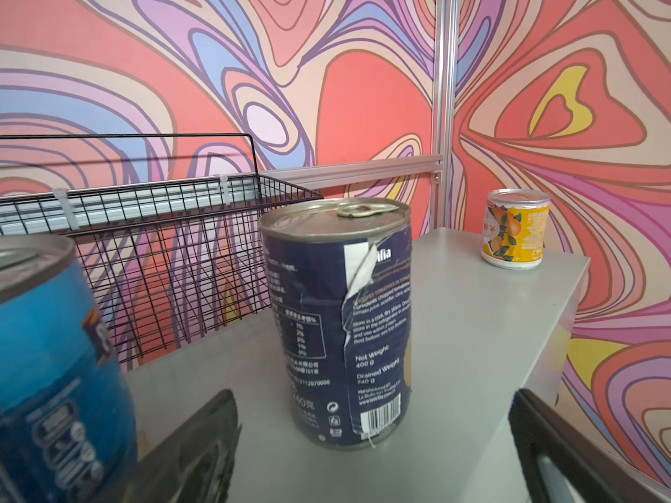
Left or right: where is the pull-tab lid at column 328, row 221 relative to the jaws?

left

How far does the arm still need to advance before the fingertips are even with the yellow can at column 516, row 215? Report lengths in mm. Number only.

220

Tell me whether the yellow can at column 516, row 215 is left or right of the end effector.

right

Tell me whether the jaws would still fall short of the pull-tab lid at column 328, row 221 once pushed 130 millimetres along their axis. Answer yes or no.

no

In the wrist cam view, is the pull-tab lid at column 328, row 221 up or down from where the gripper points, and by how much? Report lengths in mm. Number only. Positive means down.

-40

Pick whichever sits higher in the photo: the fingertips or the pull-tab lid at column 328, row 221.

the pull-tab lid at column 328, row 221

